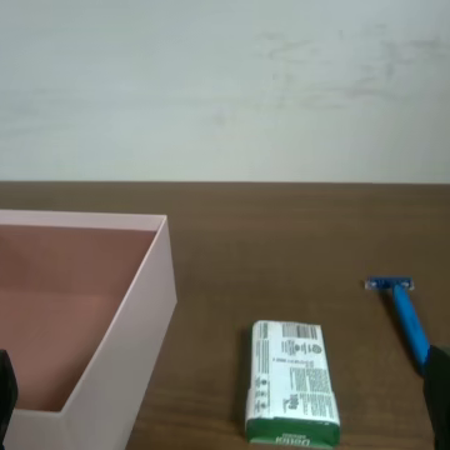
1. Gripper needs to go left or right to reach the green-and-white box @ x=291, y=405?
Right
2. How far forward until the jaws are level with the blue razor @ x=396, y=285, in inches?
9.7 in
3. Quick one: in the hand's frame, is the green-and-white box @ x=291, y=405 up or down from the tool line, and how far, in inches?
Down: 5.3 in
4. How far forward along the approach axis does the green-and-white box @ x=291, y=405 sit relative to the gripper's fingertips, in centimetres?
10.8 cm
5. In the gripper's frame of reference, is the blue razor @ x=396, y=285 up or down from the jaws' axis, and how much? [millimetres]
Down: 137 mm
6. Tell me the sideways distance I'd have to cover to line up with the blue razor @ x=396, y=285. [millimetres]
Right: 172 mm
